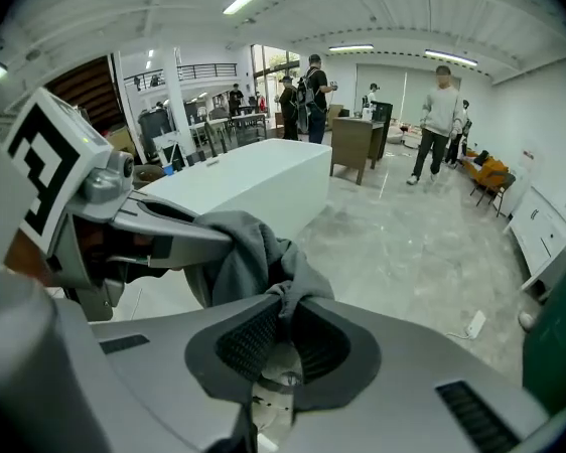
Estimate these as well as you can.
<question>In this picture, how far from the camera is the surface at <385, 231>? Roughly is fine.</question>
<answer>~115 cm</answer>
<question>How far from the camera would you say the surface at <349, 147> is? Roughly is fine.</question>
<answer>~155 cm</answer>
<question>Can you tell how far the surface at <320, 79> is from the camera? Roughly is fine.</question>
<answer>~156 cm</answer>
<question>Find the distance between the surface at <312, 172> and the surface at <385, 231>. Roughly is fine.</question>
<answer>~80 cm</answer>
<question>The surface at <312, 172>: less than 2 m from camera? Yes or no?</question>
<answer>Yes</answer>
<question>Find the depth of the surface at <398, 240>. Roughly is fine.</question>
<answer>~107 cm</answer>
